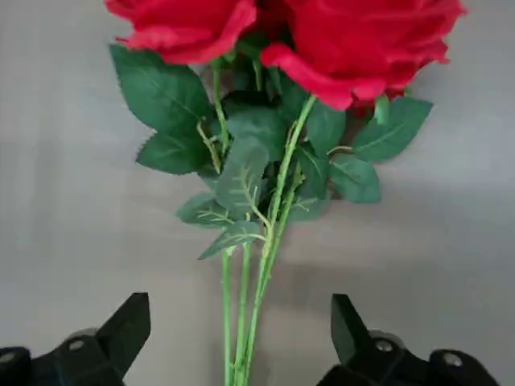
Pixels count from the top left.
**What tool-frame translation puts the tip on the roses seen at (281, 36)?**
right 1.9 cm, then up 13.0 cm, then forward 1.5 cm

